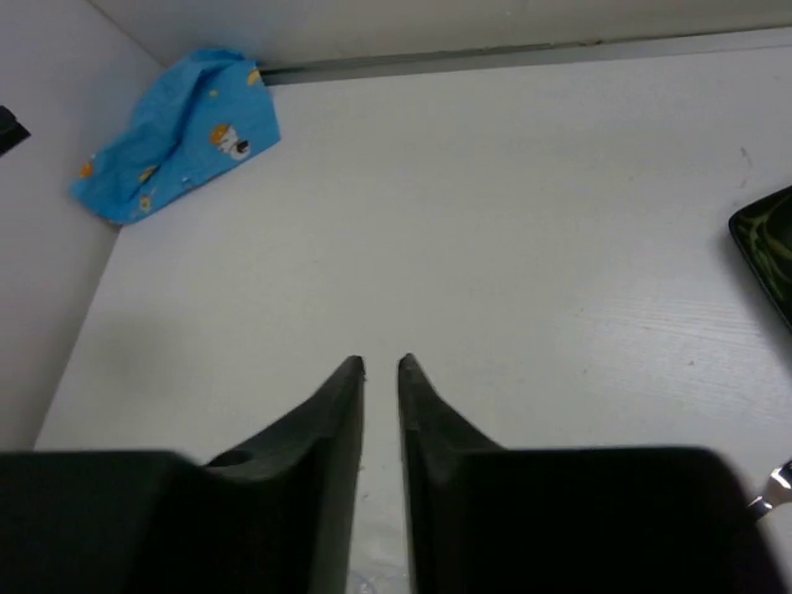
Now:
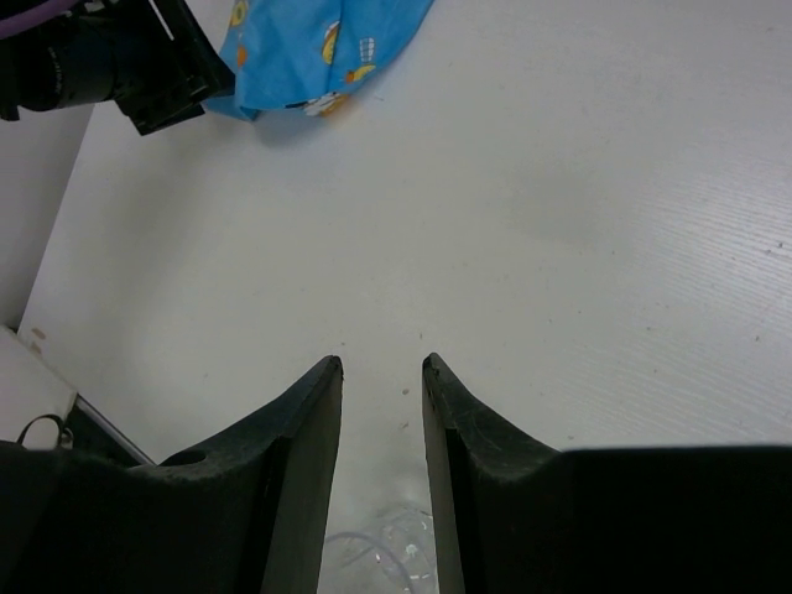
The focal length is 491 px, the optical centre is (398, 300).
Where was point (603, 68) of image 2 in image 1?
[457, 224]
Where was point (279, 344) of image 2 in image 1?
hidden
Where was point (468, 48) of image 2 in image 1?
[372, 223]
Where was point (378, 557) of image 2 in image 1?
out of view
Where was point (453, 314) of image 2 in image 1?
[387, 401]
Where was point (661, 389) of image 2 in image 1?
[534, 421]
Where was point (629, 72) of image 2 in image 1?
[472, 225]
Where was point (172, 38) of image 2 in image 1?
moved
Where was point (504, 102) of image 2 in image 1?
[400, 252]
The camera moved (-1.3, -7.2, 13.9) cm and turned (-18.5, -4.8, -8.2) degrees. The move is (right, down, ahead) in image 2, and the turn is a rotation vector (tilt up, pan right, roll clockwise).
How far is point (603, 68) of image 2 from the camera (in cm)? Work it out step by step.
Match in image 1: (457, 224)
Lens distortion: small
Corrected for the turn = (457, 224) rotated by (18.5, 4.8, 8.2) degrees = (532, 59)
Shift in x = 532 − 603 = -71 px
Pixels from centre = 532 − 398 = 134 px
Depth = (focal length × move right − pixels from centre × move ahead) ÷ shift = (491 × (-1.3) − 134 × 13.9) ÷ (-71) = (-638.3 − 1862.6) ÷ (-71) = -2500.9 ÷ (-71) = 35.2 cm
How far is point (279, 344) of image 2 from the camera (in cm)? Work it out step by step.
Match in image 1: hidden, so can't triangulate
Depth by eye ≈ 44.9 cm
